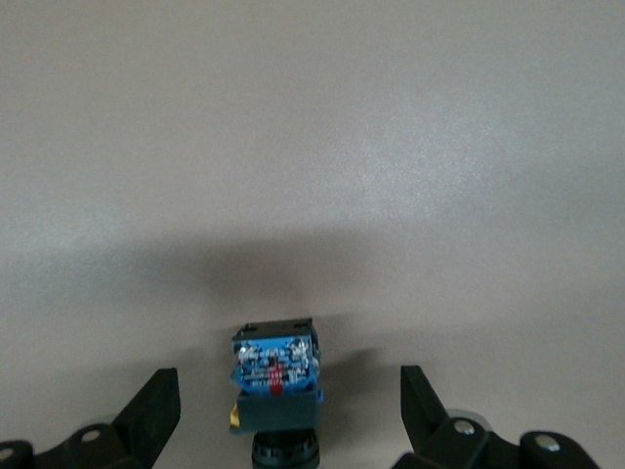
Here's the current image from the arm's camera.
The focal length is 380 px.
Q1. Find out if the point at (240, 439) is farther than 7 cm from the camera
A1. yep

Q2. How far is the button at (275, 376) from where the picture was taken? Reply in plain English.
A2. Roughly 14.5 cm.

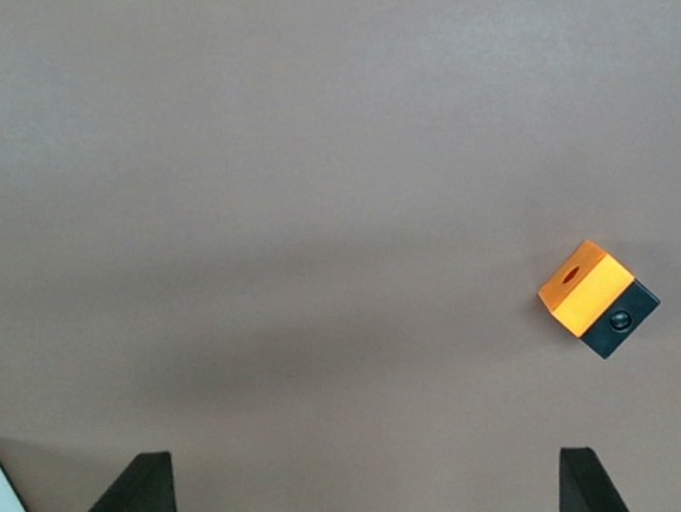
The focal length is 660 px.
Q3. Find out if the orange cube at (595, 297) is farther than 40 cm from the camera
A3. yep

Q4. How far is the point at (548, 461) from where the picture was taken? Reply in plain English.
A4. Roughly 66.1 cm.

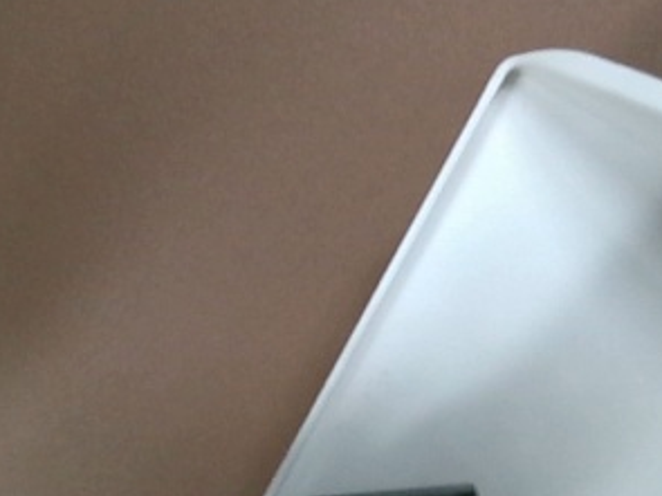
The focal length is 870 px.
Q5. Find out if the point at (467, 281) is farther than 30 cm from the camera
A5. nope

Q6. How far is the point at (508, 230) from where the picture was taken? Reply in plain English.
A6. Roughly 22.0 cm.

